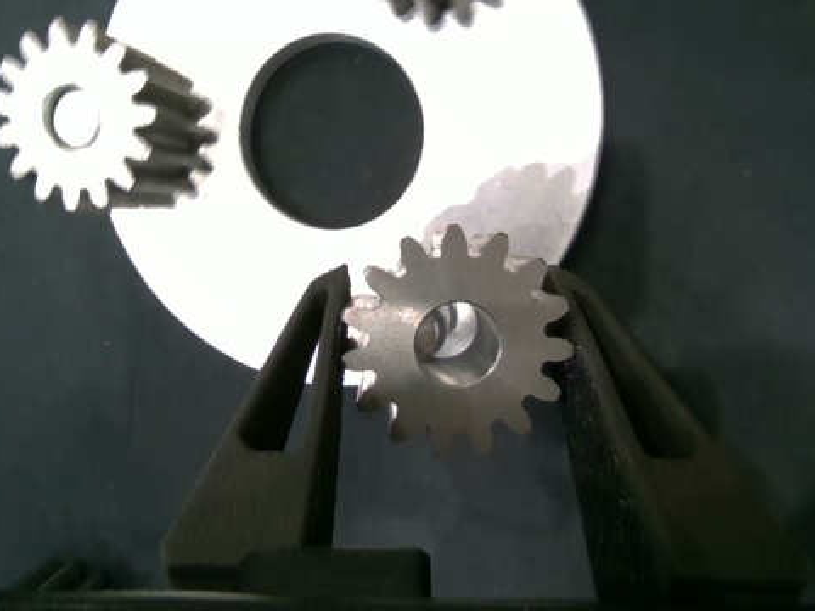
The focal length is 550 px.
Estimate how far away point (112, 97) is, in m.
0.121
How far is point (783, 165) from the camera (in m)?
0.139
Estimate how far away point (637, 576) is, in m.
0.071
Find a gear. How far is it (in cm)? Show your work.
Pixel: (102, 112)
Edge pixels: (60, 190), (143, 54)
Apparent span = sqrt((143 - 60)^2 + (190 - 54)^2) = 159 px
Physical span ≈ 3.7 cm
Distance from the camera = focal length * physical span / apparent span = 550 * 3.7 / 159 = 12.8 cm
